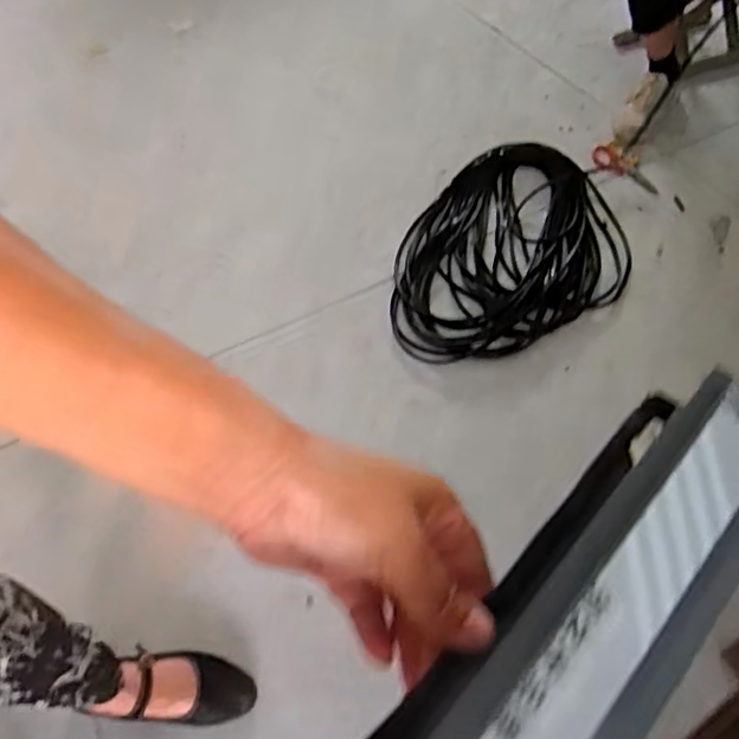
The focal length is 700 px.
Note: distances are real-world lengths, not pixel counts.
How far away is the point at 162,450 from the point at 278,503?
5.2cm

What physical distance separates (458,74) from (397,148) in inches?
13.95

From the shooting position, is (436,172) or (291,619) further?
(436,172)

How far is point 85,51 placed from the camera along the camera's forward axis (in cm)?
186.5

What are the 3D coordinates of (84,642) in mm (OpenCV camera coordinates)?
(-332, 318, 818)

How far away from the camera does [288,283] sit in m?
1.479

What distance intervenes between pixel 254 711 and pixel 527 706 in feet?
2.811

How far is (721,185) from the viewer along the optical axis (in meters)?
1.529

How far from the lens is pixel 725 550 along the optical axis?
0.243 m

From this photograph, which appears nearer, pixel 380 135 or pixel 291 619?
pixel 291 619

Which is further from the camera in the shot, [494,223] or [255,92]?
[255,92]

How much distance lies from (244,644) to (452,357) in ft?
2.001

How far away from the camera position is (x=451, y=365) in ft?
4.267

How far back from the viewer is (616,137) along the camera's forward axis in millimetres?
1584

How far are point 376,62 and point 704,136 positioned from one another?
0.824 metres

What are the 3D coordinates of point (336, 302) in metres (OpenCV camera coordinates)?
(-0.065, -0.133, 1.399)

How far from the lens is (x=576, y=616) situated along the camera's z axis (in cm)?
23.2

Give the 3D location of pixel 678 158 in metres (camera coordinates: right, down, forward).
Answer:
(0.710, -0.486, 1.615)

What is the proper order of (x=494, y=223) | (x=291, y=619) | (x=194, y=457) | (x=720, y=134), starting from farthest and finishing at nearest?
1. (x=720, y=134)
2. (x=494, y=223)
3. (x=291, y=619)
4. (x=194, y=457)

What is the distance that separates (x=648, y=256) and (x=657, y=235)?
75mm

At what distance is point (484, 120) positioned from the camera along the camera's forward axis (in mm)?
1685

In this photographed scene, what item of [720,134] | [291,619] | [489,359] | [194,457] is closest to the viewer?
[194,457]

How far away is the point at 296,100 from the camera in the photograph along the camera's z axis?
5.580ft
